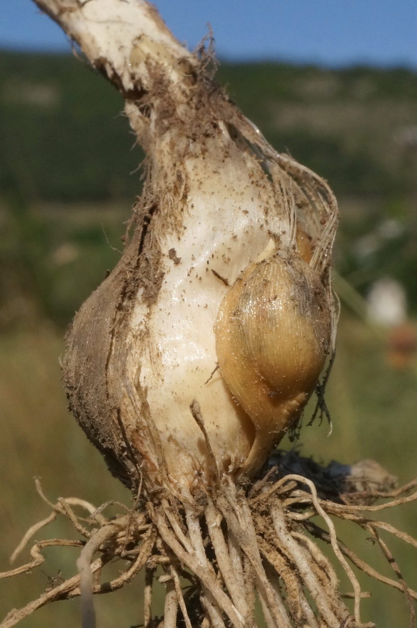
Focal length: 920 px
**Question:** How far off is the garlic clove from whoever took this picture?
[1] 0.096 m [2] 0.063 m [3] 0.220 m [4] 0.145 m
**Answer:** 1

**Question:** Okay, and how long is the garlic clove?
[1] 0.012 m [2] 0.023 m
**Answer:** 2

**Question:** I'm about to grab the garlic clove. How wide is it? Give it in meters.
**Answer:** 0.012 m

